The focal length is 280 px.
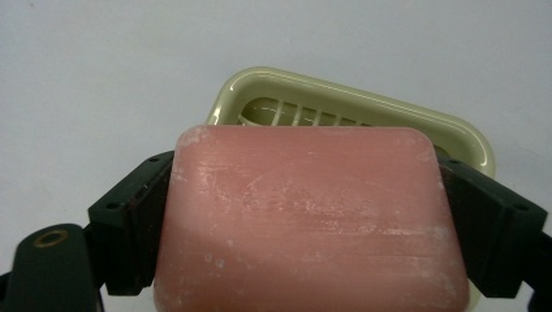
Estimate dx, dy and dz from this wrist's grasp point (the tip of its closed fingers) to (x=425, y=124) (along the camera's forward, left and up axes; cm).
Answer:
(1.0, -5.6, 2.0)

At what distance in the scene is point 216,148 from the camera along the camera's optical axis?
0.08 m

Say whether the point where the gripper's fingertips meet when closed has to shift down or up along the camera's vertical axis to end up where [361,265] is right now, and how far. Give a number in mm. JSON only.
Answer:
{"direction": "down", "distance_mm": 18}

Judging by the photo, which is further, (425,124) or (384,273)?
(425,124)

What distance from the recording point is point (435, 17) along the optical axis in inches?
6.99

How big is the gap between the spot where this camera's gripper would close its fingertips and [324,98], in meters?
0.04

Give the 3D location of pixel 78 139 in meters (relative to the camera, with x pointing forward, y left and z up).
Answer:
(0.162, 0.114, 0.009)

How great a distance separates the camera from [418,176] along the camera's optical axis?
0.07 metres

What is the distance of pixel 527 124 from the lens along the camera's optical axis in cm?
15.3

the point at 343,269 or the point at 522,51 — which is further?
the point at 522,51

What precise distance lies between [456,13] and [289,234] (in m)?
0.19

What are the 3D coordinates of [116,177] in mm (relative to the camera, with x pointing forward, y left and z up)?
(154, 87, -12)

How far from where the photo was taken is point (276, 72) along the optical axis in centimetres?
13.2

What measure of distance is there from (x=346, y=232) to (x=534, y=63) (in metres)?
0.18

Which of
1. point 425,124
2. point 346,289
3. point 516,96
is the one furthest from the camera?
point 516,96

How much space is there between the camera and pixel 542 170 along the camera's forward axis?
0.14m

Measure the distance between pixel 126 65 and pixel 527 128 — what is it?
23.5 cm

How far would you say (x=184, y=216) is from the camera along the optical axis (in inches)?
2.75

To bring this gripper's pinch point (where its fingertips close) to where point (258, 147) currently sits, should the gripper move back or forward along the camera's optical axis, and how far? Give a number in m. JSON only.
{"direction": "back", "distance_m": 0.035}

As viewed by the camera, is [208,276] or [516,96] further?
[516,96]

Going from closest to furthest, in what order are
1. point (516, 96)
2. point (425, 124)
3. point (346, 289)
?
point (346, 289)
point (425, 124)
point (516, 96)

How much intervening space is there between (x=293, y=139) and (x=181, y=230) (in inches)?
1.47

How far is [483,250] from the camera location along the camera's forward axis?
6.8cm

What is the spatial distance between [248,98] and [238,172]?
7.1 centimetres

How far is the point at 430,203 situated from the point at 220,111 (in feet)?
0.30

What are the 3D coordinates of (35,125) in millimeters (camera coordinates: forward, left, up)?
(167, 142, 18)

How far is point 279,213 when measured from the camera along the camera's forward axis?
0.226 ft
